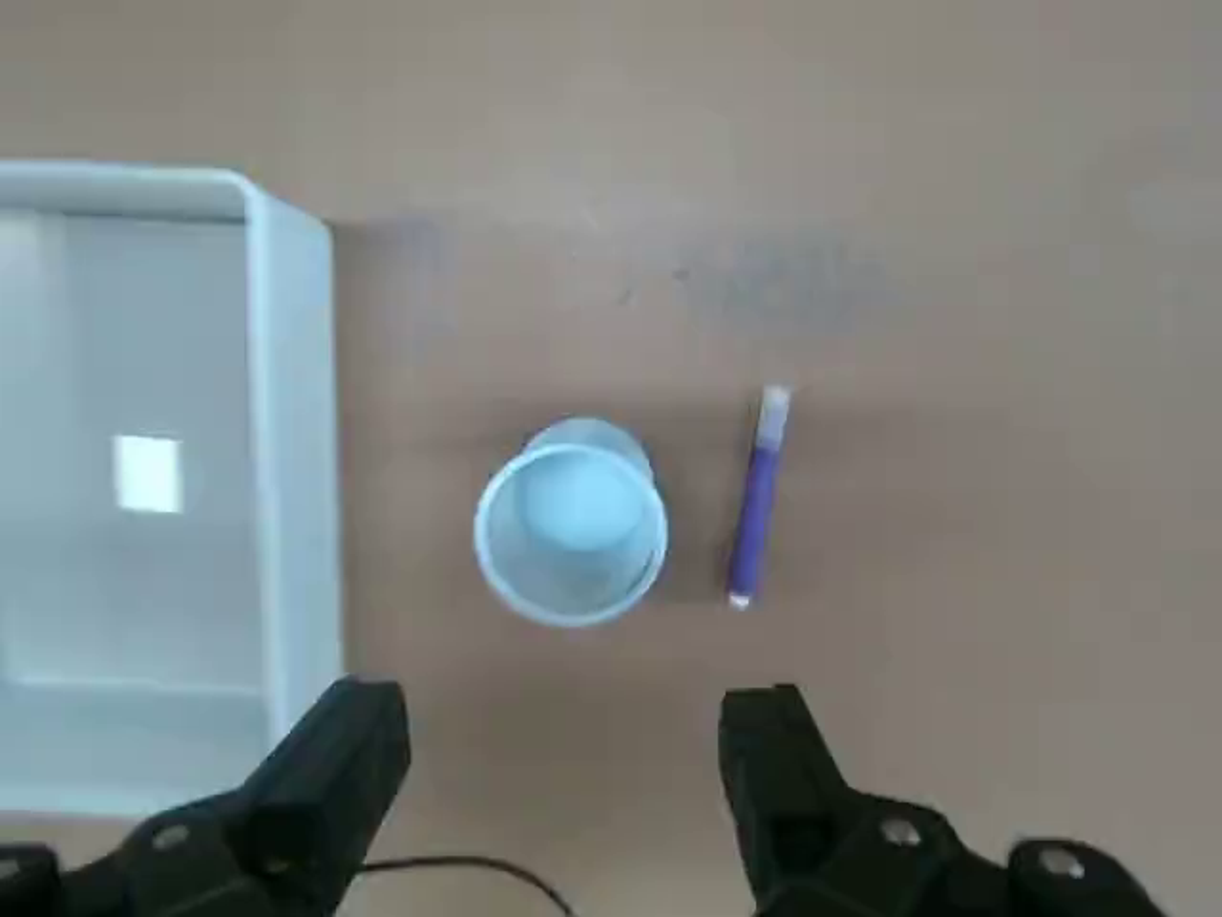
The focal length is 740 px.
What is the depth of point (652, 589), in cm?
45.8
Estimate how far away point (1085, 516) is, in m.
0.45
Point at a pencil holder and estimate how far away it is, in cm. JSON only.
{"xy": [568, 522], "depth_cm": 44.4}
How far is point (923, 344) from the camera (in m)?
0.42
